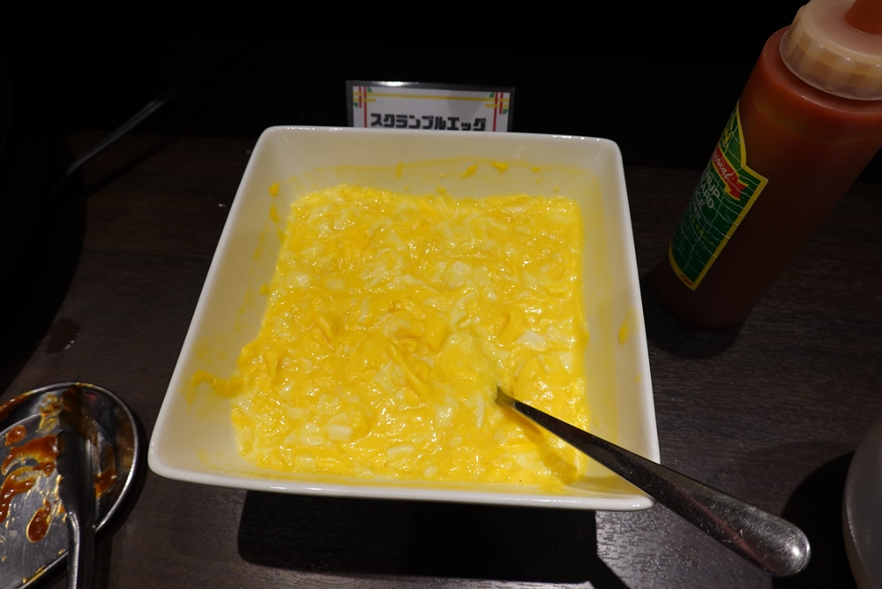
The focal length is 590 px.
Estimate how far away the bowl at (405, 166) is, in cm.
34.4
